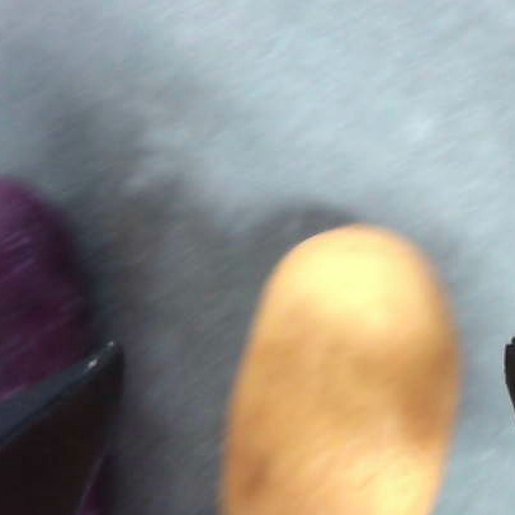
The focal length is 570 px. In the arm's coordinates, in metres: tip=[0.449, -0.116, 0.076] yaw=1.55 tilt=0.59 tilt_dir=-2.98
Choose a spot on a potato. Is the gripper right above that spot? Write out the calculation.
Potato: pixel (344, 382)
Going straight down, the gripper lands at: (320, 360)
Error right in the picture ~ 0.006 m
Error up in the picture ~ -0.005 m
Picture right, in the arm's axes = (cos(yaw), sin(yaw)) = (cos(1.55), sin(1.55)) = (0.021, 1.000)
Picture up, in the arm's axes = (-sin(yaw), cos(yaw)) = (-1.000, 0.021)
Move = error right * picture right + error up * picture up = 0.006 * (0.021, 1.000) + (-0.005) * (-1.000, 0.021) = (0.005, 0.006) m
New position = tip + move = (0.449, -0.116) + (0.005, 0.006) = (0.454, -0.110) m
Distance to move = sqrt(0.005**2 + 0.006**2) = 0.008 m
Lined up (within 0.02 m)? 0.008 < 0.02, so yes
